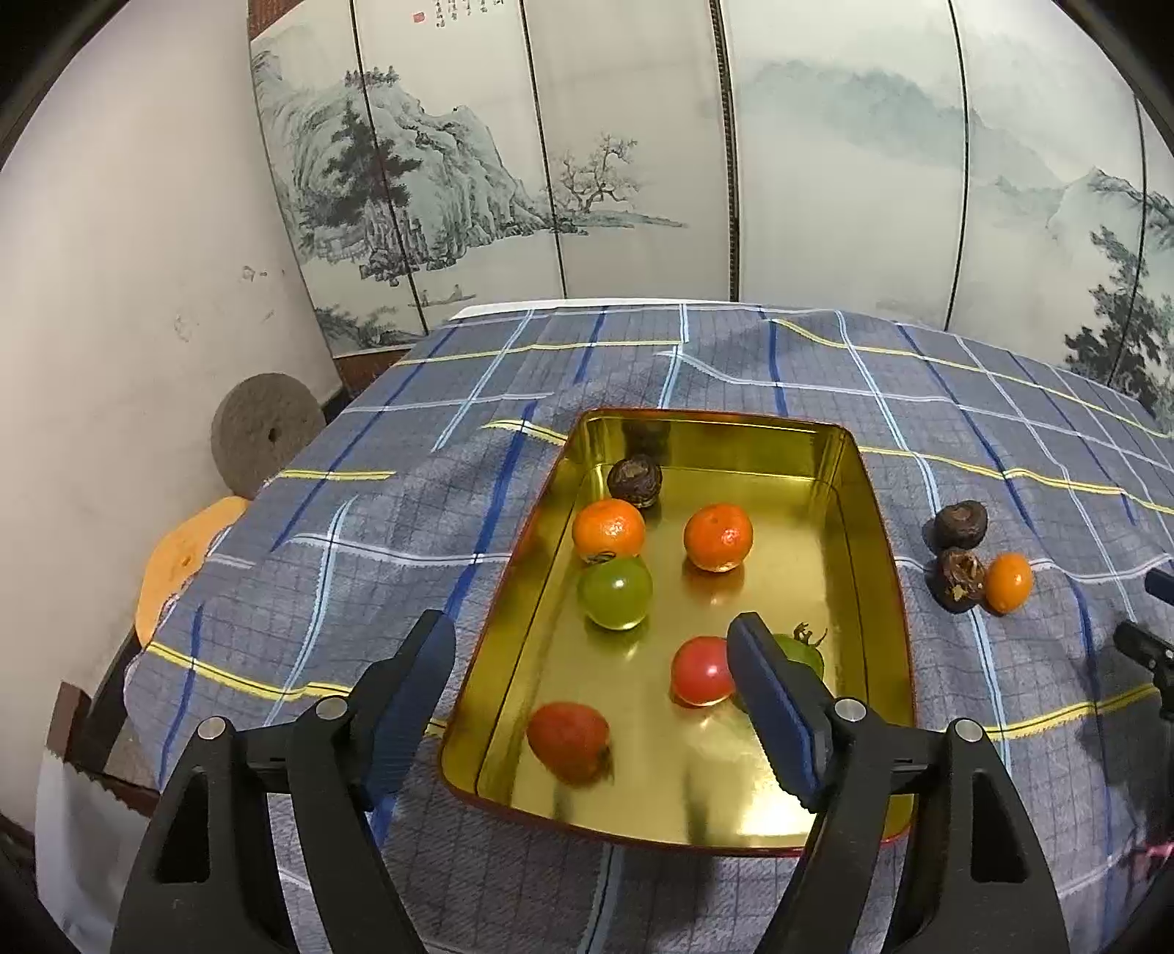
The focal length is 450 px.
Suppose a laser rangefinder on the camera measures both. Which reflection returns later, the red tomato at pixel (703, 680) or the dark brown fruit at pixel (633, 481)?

the dark brown fruit

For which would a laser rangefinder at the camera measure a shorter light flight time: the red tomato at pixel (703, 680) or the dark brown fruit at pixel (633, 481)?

the red tomato

